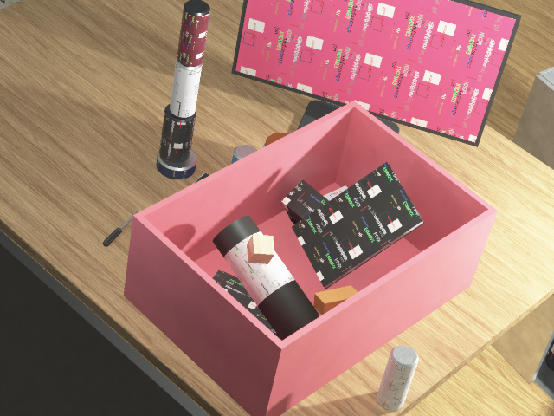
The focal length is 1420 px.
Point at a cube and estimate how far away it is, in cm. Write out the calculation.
Position in the image: (260, 249)
Edge pixels: (260, 235), (260, 263)
Apparent span = 263 - 235 = 28 px
Real span: about 5.3 cm
Depth = focal length * real span / apparent span = 1420 * 5.3 / 28 = 268.8 cm
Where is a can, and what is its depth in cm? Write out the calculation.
Position in the image: (177, 137)
Edge pixels: (162, 131), (192, 136)
Apparent span = sqrt((192 - 162)^2 + (136 - 131)^2) = 30 px
Real span: about 6.3 cm
Depth = focal length * real span / apparent span = 1420 * 6.3 / 30 = 298.2 cm
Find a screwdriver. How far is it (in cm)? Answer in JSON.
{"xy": [116, 233], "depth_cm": 287.4}
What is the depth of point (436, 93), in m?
3.083
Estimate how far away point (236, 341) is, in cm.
254.0
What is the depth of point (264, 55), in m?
3.144
